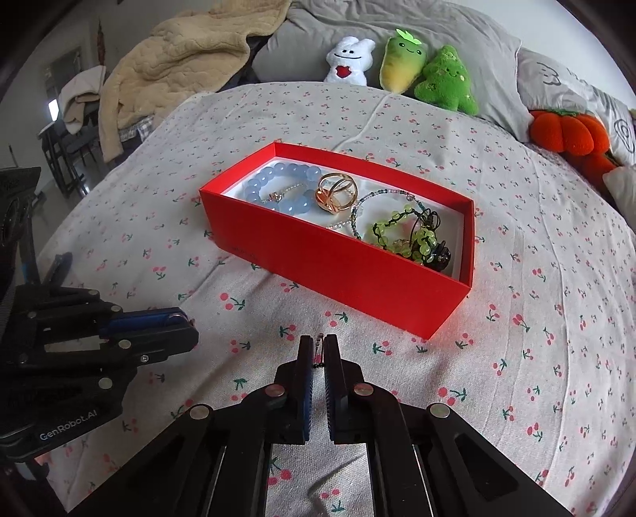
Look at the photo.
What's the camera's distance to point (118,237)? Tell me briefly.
Looks like 201mm.
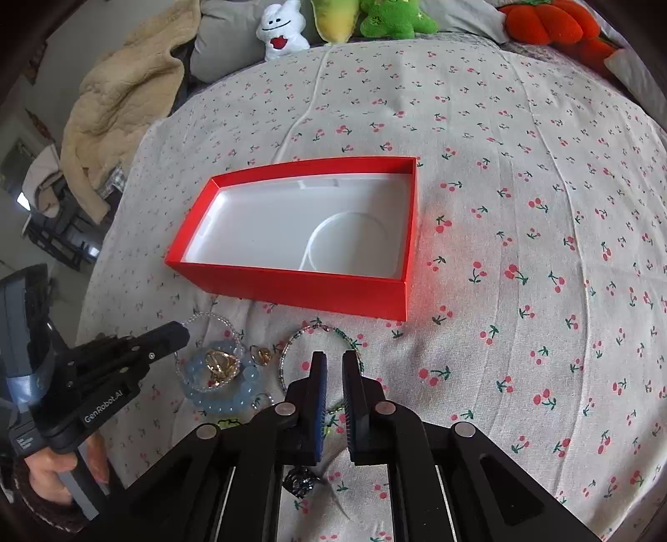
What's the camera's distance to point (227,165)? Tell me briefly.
Looks like 281mm.
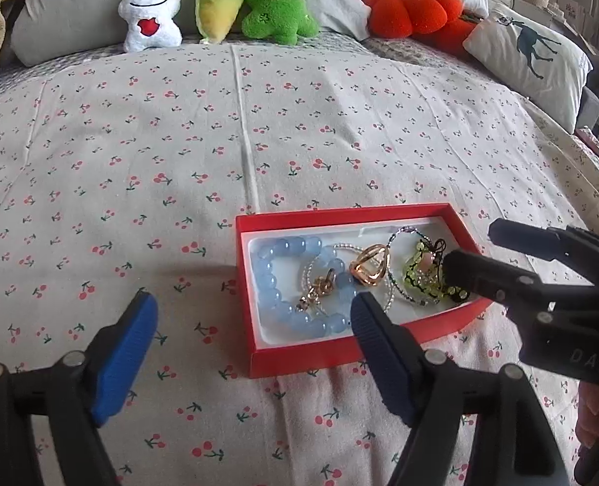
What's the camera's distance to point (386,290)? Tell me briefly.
Looks like 199mm.
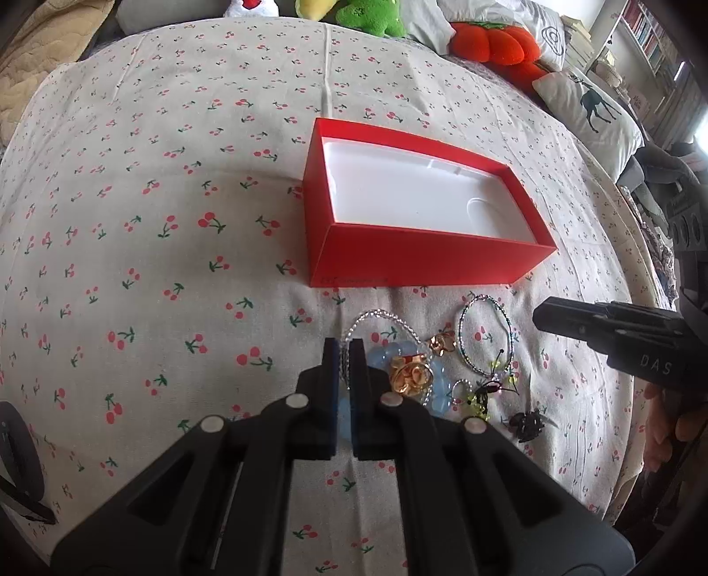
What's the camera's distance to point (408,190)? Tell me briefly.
Looks like 169mm.
